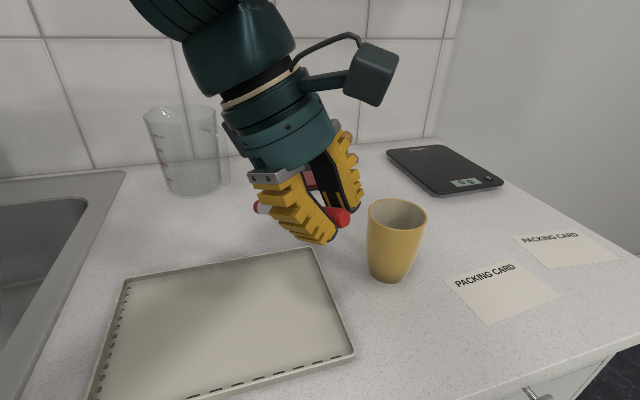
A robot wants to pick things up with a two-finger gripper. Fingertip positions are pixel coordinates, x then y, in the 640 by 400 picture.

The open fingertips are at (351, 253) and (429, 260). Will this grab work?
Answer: No

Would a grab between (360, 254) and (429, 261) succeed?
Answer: No

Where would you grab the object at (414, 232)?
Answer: [[358, 225], [429, 240]]

